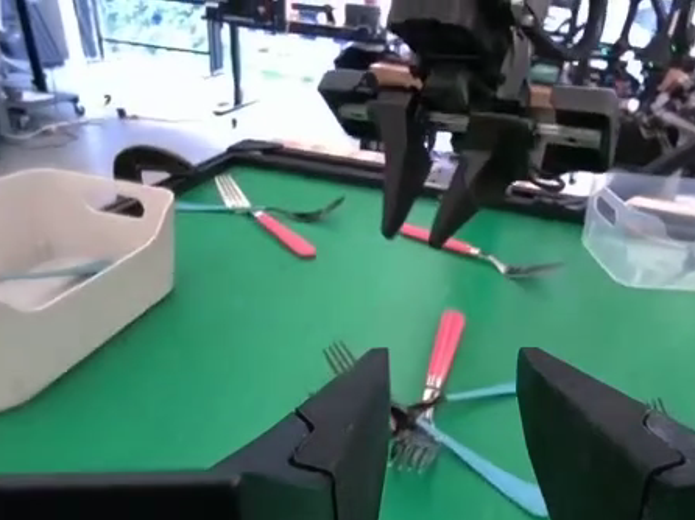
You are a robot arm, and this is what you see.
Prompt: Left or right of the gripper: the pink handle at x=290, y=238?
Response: Left

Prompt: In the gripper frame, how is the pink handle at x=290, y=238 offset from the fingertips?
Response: 5.3in to the left, 3.1in down, 16.2in forward

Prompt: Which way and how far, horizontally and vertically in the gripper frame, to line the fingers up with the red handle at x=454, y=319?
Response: 1.0in to the right, 4.6in down

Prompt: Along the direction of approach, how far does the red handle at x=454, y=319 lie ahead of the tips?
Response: 11.4in

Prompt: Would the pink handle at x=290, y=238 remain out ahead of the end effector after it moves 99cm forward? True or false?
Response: False

